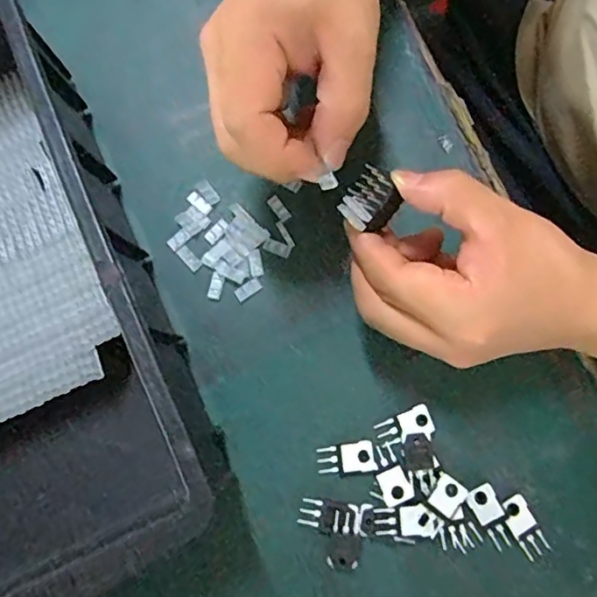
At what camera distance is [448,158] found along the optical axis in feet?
1.072

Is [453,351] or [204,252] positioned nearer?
[453,351]

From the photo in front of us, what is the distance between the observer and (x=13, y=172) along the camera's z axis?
322 millimetres

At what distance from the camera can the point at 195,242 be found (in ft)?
1.102

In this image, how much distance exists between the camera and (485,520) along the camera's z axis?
0.292 metres

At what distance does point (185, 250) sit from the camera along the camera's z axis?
0.335 metres

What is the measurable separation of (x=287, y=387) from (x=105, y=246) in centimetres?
12.9

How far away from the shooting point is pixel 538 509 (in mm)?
295

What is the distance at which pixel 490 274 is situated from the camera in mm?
240

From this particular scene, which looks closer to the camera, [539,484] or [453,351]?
[453,351]

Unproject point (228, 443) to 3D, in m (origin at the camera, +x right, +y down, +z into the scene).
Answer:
(-0.038, 0.080, 0.320)

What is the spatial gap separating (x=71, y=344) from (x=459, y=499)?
217 millimetres

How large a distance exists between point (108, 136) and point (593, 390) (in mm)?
327

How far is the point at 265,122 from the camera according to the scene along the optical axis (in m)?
0.230

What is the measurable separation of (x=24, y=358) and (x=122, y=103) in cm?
16.7

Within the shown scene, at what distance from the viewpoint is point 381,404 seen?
0.311 meters

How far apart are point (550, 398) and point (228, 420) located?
7.08 inches

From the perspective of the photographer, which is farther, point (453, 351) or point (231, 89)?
point (453, 351)

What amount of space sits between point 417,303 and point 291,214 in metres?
0.113

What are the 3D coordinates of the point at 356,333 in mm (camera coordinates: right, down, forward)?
(34, 20, 319)

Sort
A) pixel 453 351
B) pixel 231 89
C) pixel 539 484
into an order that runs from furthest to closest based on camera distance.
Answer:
pixel 539 484, pixel 453 351, pixel 231 89

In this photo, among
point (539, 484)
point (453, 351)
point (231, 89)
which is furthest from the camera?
point (539, 484)

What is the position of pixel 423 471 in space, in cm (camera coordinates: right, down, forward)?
(6.7, 9.2, 29.9)
